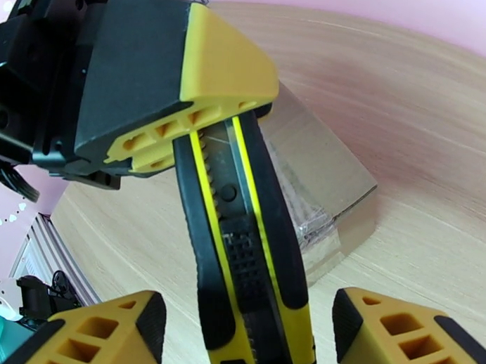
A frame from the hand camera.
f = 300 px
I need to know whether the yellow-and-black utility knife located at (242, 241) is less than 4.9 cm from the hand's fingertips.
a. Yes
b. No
a

